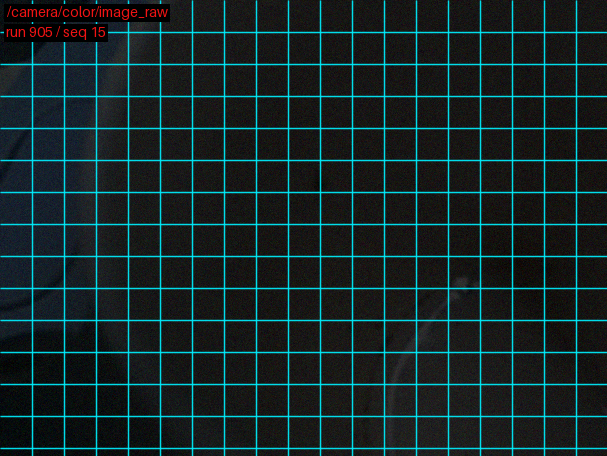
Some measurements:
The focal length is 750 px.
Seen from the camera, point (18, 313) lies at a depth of 4.8 inches.
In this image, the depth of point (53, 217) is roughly 5.2 inches.
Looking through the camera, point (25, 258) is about 5.0 inches away.
